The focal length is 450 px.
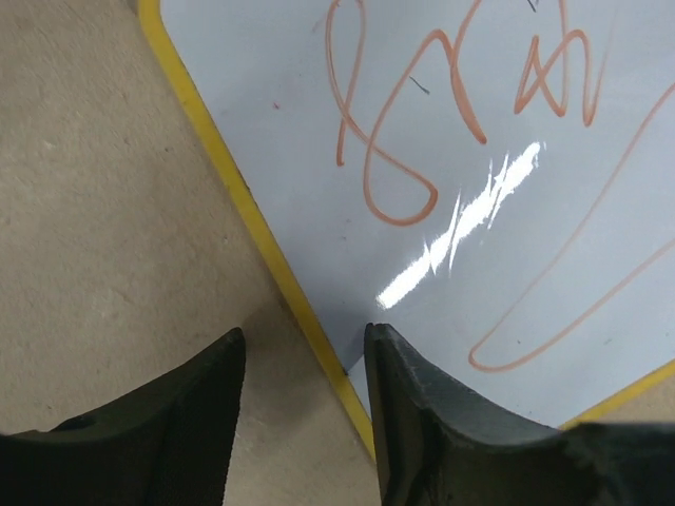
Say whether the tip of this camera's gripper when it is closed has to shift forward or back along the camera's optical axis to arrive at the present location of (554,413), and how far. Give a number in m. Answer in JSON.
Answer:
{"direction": "forward", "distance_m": 0.034}

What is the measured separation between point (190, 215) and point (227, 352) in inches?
1.85

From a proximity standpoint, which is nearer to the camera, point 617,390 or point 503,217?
point 503,217

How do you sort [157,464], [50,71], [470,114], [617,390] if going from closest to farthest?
[157,464] < [50,71] < [470,114] < [617,390]

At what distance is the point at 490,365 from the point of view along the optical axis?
171 mm

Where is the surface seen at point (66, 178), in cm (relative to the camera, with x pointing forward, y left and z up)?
(13.1, 7.9, 2.2)

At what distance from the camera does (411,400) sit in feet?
0.28

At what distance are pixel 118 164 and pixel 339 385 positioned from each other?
101mm

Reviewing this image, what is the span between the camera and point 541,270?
0.17 metres

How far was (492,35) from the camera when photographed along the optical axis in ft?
0.48

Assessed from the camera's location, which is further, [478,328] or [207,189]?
[478,328]

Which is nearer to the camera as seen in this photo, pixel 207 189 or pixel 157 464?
pixel 157 464

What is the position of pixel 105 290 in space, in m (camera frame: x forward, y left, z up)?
(0.139, 0.072, -0.012)

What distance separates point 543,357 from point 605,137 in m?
0.09

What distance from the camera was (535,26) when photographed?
14.8cm

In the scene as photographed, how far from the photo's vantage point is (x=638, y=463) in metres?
0.03

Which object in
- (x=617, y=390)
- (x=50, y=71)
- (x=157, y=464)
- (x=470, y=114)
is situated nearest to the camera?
(x=157, y=464)

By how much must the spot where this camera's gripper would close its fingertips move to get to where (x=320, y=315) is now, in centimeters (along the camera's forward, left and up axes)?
(0.5, -0.3, 0.4)

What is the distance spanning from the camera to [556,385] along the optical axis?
0.587 feet

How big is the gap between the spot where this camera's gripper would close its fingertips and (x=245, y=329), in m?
0.02

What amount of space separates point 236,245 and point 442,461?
0.10m

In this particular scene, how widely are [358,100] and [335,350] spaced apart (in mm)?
83

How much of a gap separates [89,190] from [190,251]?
0.03 metres

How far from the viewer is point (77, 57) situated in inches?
4.93

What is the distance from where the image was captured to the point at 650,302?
0.18 metres

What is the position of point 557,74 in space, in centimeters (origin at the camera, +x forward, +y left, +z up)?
(15.2, -7.4, 6.0)

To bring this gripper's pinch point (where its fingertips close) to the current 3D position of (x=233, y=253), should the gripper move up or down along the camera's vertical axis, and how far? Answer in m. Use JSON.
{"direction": "up", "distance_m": 0.025}
